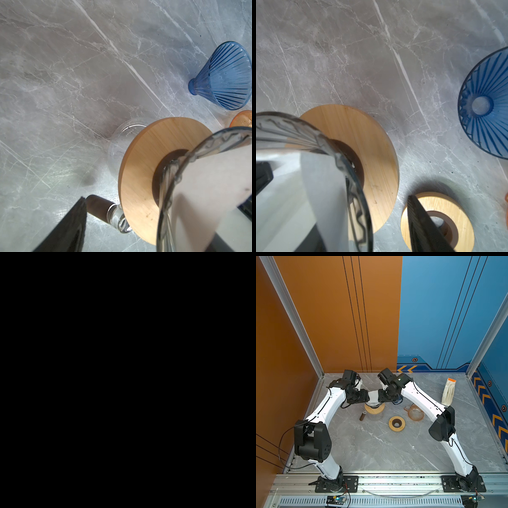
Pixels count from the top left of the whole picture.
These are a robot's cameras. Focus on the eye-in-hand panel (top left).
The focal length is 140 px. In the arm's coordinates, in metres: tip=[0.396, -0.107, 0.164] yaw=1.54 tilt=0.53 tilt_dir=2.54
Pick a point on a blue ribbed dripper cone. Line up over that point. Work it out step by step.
Blue ribbed dripper cone: pixel (225, 76)
Where the gripper would land: (121, 187)
Gap right in the picture ~ 0.208 m
Gap up in the picture ~ 0.125 m
Picture right, in the arm's axes = (cos(yaw), sin(yaw)) = (cos(1.54), sin(1.54)) = (0.031, 1.000)
Picture up, in the arm's axes = (-sin(yaw), cos(yaw)) = (-1.000, 0.031)
Move = gap right * picture right + gap up * picture up = 0.208 * (0.031, 1.000) + 0.125 * (-1.000, 0.031) = (-0.119, 0.212) m
New position = tip + move = (0.396, -0.107) + (-0.119, 0.212) = (0.277, 0.105) m
Distance to move = sqrt((-0.119)**2 + 0.212**2) = 0.243 m
Lined up to begin with (within 0.02 m)? 0.243 >= 0.02, so no
